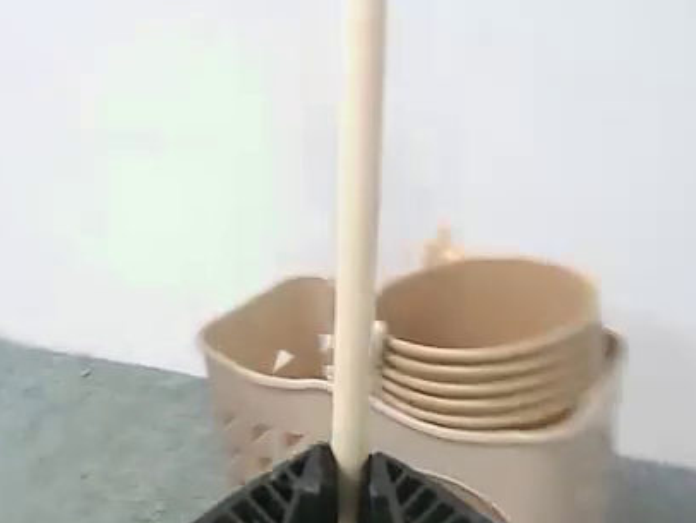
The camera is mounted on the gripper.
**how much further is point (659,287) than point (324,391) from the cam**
About 15.0 cm.

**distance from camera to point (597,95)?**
The camera is 39.3 cm from point (597,95).

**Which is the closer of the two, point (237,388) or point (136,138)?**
Point (237,388) is the nearer one.

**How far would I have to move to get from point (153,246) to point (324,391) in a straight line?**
My estimate is 32.3 cm.

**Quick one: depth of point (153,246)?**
Looks like 55.4 cm.

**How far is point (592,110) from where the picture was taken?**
Approximately 39.7 cm.

